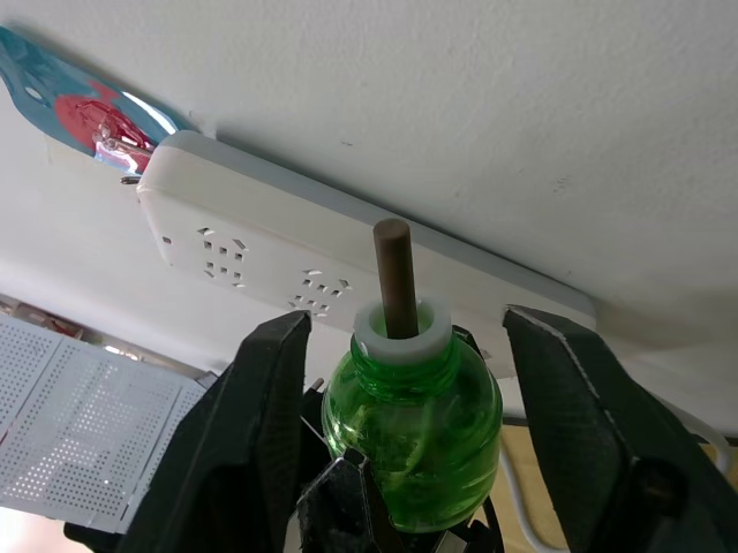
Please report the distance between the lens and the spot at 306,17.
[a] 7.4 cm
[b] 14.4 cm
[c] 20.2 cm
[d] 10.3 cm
d
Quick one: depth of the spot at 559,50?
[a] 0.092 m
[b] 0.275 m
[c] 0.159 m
a
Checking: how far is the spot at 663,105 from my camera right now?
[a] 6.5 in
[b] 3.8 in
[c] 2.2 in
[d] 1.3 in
b
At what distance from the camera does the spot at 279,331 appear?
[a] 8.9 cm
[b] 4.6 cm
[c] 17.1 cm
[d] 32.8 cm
a
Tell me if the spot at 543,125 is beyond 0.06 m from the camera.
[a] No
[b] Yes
b
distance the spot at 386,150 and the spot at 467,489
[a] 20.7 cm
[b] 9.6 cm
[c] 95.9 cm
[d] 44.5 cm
b
